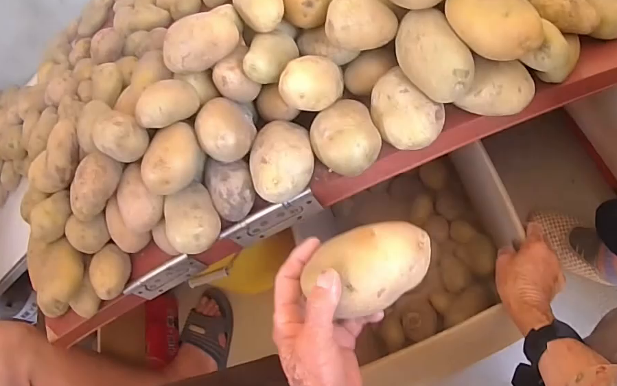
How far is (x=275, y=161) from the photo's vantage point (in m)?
0.368

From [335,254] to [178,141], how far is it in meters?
0.168

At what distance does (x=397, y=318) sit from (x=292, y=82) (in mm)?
479

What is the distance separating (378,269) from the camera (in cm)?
29.9

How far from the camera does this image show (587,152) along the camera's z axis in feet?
2.304

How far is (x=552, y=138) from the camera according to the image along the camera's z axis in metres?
0.758

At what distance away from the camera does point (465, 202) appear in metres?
0.728

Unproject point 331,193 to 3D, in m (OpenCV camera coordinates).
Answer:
(0.023, 0.001, 0.417)

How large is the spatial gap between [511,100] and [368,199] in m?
0.490

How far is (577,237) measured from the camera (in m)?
0.601

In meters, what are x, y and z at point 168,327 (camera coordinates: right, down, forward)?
(-0.329, 0.283, 0.885)

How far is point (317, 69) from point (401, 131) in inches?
3.56

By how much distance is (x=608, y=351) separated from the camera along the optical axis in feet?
0.961

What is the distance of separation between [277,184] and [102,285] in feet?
0.775

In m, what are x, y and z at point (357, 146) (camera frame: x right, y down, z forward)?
(0.041, -0.039, 0.358)

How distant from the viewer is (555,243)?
2.080ft

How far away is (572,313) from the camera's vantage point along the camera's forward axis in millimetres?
611
